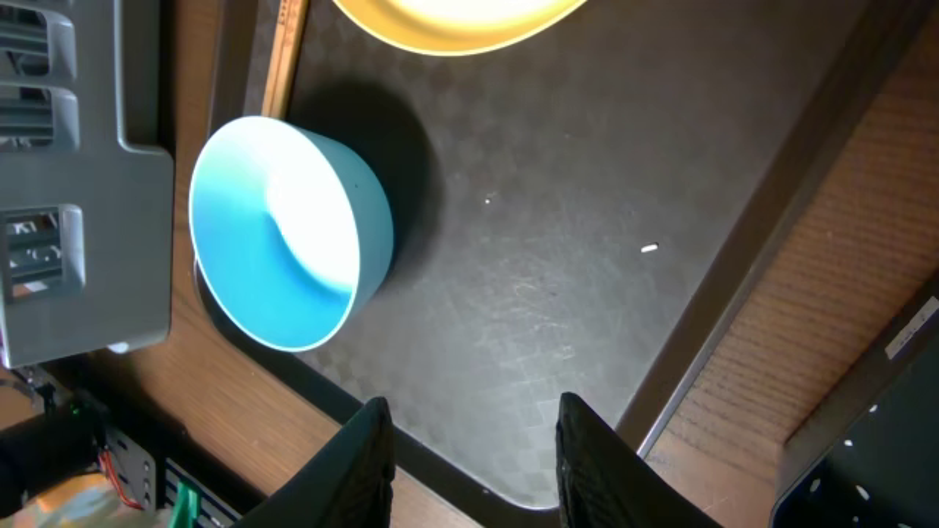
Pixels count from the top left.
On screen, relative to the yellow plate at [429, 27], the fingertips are lower.
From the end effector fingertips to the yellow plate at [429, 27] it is 19.0 centimetres.
